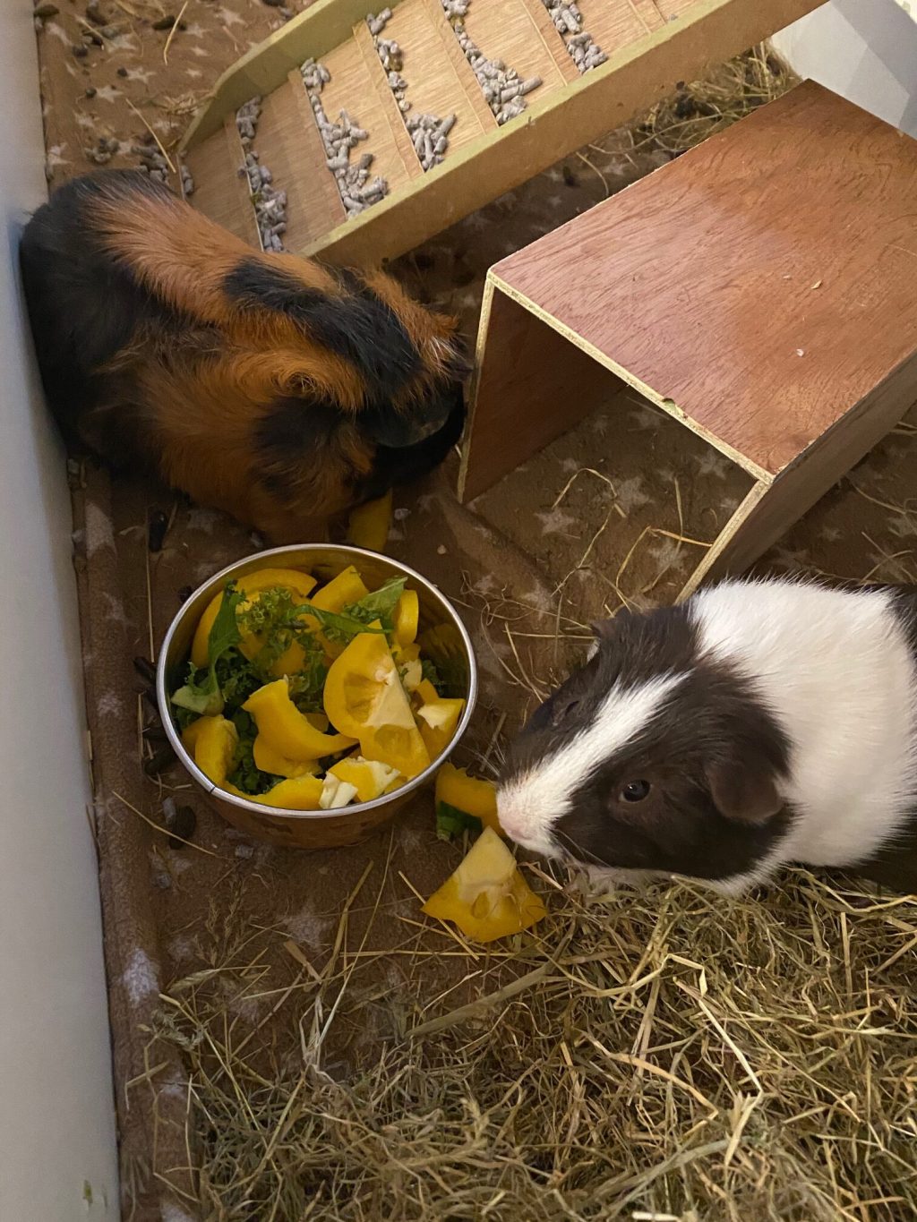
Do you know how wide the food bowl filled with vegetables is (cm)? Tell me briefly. 13.8 centimeters, roughly.
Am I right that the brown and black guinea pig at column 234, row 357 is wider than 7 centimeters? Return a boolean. true
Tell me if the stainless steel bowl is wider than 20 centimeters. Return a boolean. false
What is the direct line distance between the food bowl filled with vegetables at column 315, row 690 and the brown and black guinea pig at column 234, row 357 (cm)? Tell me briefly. Roughly 15.3 centimeters.
